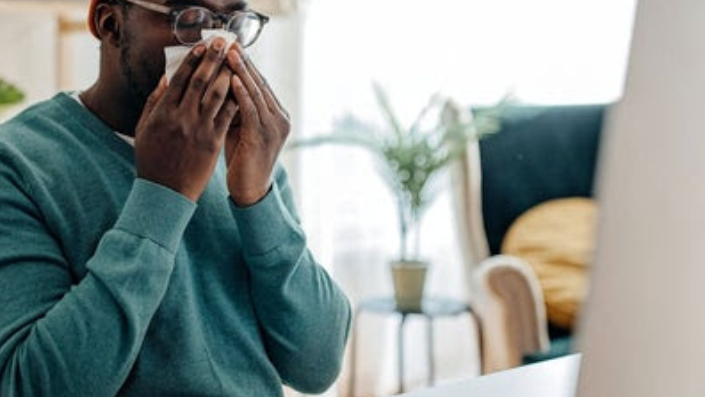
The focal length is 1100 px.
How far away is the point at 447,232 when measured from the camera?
139 inches

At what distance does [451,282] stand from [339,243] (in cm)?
39

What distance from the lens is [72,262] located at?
1.06 meters

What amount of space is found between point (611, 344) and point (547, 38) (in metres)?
3.00

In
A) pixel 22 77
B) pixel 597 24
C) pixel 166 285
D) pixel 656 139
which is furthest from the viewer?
pixel 597 24

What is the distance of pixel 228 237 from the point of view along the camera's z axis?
1.17m

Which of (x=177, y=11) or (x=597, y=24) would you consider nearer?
(x=177, y=11)

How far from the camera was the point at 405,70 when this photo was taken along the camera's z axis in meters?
3.45

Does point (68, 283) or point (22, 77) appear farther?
point (22, 77)

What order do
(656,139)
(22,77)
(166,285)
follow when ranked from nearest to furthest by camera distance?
(656,139) → (166,285) → (22,77)

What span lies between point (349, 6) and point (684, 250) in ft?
9.99

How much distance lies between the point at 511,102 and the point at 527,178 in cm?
29

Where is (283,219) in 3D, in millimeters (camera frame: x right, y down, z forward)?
(-72, 23, 1154)

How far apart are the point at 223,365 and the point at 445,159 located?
5.61 ft

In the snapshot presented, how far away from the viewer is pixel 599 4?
3.26m

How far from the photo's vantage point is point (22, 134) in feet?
3.57

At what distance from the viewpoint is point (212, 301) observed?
44.3 inches

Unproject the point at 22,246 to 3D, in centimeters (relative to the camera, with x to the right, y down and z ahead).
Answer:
(-30, 4, 99)

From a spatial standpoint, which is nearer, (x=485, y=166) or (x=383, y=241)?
(x=485, y=166)

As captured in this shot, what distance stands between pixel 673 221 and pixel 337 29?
3.02m

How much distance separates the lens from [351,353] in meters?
3.12

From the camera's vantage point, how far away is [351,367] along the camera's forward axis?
123 inches

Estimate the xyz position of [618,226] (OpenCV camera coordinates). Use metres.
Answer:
(0.10, 0.01, 0.42)
